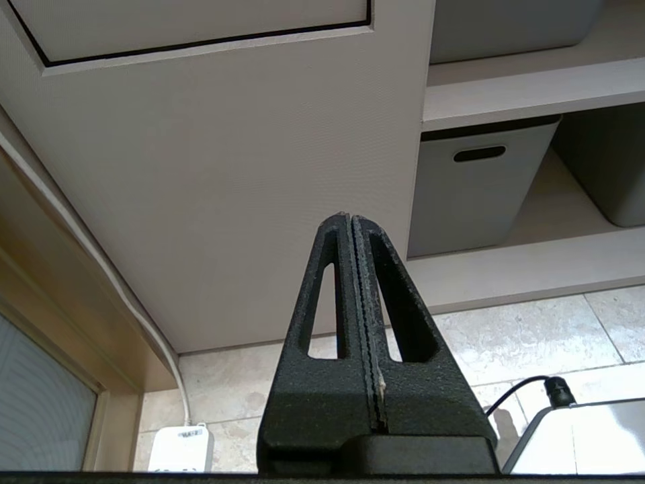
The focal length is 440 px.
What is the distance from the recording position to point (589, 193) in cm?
92.5

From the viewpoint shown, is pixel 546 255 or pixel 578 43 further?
pixel 546 255

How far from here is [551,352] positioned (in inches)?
30.12

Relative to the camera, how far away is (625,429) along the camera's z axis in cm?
44.8

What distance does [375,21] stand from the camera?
15.13 inches

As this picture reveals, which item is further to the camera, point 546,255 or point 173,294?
point 546,255

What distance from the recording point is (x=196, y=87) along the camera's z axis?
1.305 ft

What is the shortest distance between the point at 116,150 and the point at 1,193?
11.1cm

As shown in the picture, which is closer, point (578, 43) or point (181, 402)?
point (578, 43)

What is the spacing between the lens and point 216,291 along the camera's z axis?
24.91 inches

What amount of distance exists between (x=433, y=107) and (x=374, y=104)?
9.8 cm

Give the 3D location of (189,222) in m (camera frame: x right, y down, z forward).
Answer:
(-0.160, -0.024, 0.520)

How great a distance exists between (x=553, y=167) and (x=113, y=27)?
3.104 ft

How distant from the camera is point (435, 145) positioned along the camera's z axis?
2.108 ft

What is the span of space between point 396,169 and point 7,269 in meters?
0.437

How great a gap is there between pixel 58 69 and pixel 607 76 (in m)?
0.588

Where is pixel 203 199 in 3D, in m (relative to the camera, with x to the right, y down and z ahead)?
(-0.137, -0.048, 0.499)

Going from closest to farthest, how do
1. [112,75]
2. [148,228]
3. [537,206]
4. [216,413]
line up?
[112,75] → [148,228] → [216,413] → [537,206]

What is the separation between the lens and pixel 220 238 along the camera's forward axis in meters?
0.552

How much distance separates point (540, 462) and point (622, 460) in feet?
0.251

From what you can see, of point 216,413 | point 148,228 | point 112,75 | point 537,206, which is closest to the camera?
point 112,75

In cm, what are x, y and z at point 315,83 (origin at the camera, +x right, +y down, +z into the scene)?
(-0.7, -15.1, 41.8)

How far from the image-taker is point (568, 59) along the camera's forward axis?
1.814ft
